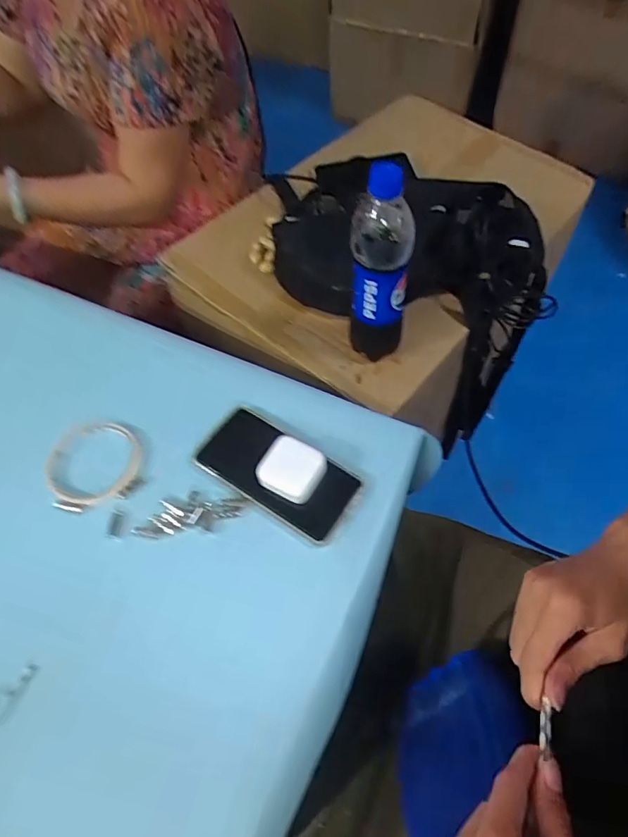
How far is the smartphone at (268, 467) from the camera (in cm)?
50.1
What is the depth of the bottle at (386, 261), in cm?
54.0
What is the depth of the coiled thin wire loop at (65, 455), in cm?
50.1
